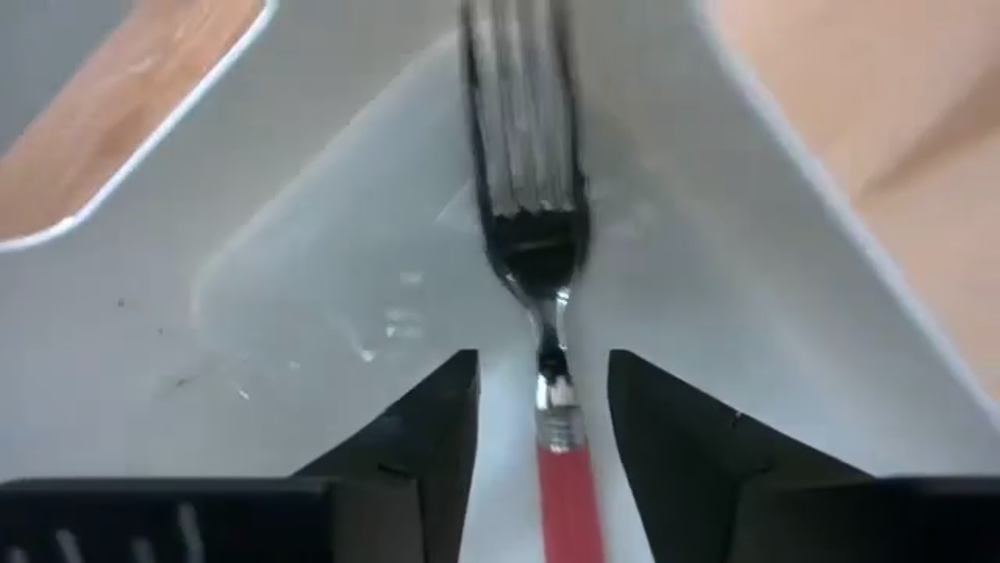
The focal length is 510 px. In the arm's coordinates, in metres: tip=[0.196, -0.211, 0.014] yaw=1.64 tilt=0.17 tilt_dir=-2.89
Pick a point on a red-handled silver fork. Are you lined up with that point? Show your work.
Red-handled silver fork: pixel (544, 313)
Spot straight below the gripper: (545, 343)
Error right in the image ≈ 0.000 m
Error up in the image ≈ 0.008 m
Image right, in the arm's axes = (cos(yaw), sin(yaw)) = (cos(1.64), sin(1.64)) = (-0.069, 0.998)
Image up, in the arm's axes = (-sin(yaw), cos(yaw)) = (-0.998, -0.069)
Move = error right × image right + error up × image up = 0.000 × (-0.069, 0.998) + 0.008 × (-0.998, -0.069) = (-0.008, -0.001) m
New position = tip + move = (0.196, -0.211) + (-0.008, -0.001) = (0.188, -0.212) m
Distance to move = √((-0.008)² + (-0.001)²) = 0.008 m
Lined up (within 0.02 m)? 0.008 < 0.02, so yes
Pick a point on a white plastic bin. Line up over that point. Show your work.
White plastic bin: pixel (297, 297)
Spot straight below the gripper: (545, 343)
Error right in the image ≈ -0.065 m
Error up in the image ≈ 0.012 m
Image right, in the arm's axes = (cos(yaw), sin(yaw)) = (cos(1.64), sin(1.64)) = (-0.069, 0.998)
Image up, in the arm's axes = (-sin(yaw), cos(yaw)) = (-0.998, -0.069)
Move = error right × image right + error up × image up = -0.065 × (-0.069, 0.998) + 0.012 × (-0.998, -0.069) = (-0.007, -0.066) m
New position = tip + move = (0.196, -0.211) + (-0.007, -0.066) = (0.189, -0.277) m
Distance to move = √((-0.007)² + (-0.066)²) = 0.066 m
Lined up already (within 0.02 m)? 0.066 ≥ 0.02, so no
